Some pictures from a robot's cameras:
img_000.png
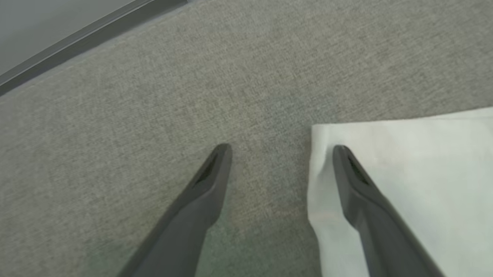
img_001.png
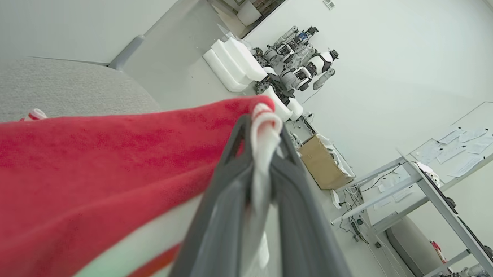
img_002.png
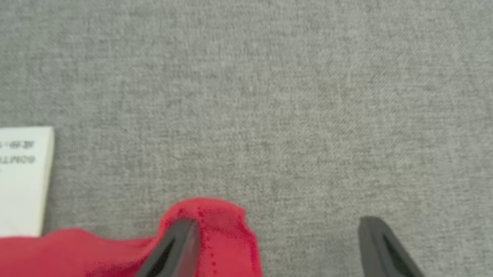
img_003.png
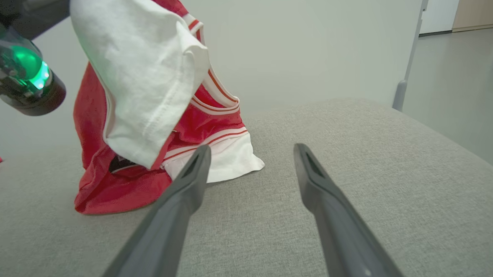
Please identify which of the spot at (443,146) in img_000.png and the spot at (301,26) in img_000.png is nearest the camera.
It's the spot at (443,146) in img_000.png.

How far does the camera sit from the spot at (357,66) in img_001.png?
It's about 118.0 inches away.

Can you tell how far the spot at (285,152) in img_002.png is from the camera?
The spot at (285,152) in img_002.png sits about 4.7 inches away.

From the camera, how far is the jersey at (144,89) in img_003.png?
About 5.7 inches.

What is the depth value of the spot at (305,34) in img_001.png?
Close to 123.4 inches.

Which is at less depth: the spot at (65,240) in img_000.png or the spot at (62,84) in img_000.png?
Should be the spot at (65,240) in img_000.png.

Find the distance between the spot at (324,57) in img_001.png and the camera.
About 116.1 inches.

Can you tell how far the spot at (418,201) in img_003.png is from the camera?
8.8 inches or so.

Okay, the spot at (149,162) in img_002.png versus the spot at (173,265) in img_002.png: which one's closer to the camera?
The spot at (173,265) in img_002.png is closest.

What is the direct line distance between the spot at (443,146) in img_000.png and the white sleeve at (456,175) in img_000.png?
Approximately 0.5 inches.

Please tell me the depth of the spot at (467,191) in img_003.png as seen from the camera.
It's 9.0 inches away.

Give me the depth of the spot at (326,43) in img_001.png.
121.5 inches.

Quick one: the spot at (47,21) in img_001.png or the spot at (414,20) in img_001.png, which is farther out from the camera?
The more distant is the spot at (414,20) in img_001.png.

